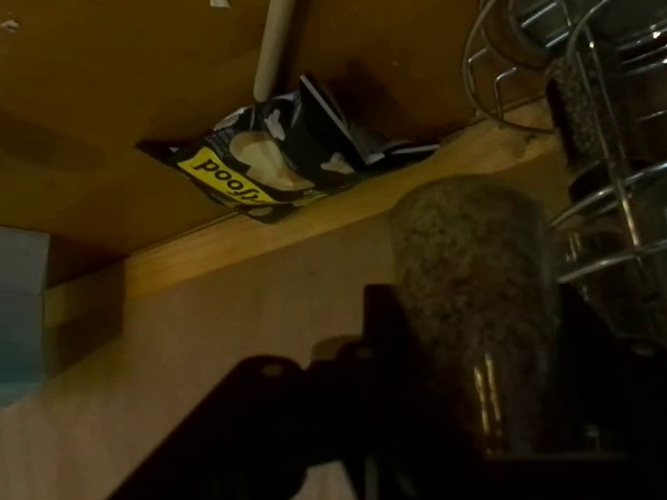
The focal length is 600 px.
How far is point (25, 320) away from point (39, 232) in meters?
0.078

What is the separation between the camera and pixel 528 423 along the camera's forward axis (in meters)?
0.126

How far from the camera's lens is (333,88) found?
378mm

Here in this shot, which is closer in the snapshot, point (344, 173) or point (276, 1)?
point (276, 1)

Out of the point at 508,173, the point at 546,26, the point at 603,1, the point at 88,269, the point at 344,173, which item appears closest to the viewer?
the point at 603,1

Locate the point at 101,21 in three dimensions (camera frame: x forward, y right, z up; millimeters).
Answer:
(311, -118, 116)

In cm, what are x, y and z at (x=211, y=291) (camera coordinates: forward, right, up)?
(52.9, -10.5, -3.6)

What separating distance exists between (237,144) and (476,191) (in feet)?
0.782

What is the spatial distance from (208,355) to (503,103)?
1.023 feet

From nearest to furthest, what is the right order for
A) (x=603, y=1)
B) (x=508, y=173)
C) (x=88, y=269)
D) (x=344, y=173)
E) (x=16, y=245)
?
(x=603, y=1) < (x=344, y=173) < (x=508, y=173) < (x=16, y=245) < (x=88, y=269)

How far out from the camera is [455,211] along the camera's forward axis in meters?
0.153

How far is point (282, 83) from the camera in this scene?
368mm

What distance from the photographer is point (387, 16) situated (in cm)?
32.2

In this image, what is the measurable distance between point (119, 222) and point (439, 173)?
0.283 m

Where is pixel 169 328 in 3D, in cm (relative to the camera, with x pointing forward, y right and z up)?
(55.1, -14.7, -7.1)

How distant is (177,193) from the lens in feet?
1.616

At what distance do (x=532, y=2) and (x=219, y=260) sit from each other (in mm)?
332

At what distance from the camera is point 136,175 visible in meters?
0.461

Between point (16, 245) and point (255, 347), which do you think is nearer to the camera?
point (255, 347)

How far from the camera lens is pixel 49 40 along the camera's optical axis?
0.321 m

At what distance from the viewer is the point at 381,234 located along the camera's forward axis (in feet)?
1.458

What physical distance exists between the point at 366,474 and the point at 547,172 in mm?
320
